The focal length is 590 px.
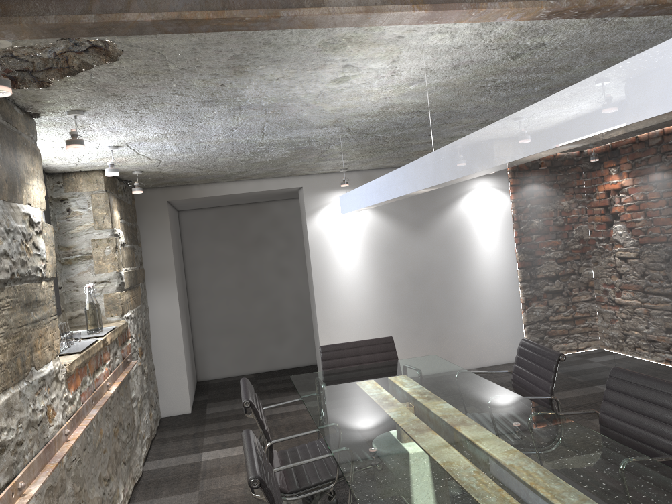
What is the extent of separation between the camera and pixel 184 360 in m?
5.61

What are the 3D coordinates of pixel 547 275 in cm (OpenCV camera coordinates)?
(203, 22, 568)

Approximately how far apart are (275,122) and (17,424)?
1.94 meters

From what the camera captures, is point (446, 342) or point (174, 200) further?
point (446, 342)

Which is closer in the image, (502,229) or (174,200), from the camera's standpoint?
(174,200)

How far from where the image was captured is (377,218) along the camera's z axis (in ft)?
19.6

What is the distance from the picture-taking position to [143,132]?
3.12 meters

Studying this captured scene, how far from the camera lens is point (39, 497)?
2.10 m

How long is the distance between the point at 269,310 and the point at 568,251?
3478 millimetres

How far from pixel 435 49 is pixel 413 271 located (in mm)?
3944

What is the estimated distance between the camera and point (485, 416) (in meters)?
2.39

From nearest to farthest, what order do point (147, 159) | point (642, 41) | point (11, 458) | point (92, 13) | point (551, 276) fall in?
point (92, 13), point (11, 458), point (642, 41), point (147, 159), point (551, 276)

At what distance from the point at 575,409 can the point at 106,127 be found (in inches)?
150

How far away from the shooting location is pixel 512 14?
1.68 meters

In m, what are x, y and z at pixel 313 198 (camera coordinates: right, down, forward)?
(-0.22, -0.52, 5.85)

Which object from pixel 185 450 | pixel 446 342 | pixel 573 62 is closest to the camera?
pixel 573 62

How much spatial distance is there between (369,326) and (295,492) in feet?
11.3

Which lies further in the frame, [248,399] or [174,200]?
[174,200]

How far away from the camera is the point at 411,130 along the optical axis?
12.9 feet

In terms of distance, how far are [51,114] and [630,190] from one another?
389cm

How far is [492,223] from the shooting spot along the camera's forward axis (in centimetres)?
620

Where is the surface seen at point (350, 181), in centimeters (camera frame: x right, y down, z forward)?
(15, -70, 592)

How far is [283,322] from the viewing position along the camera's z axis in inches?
282
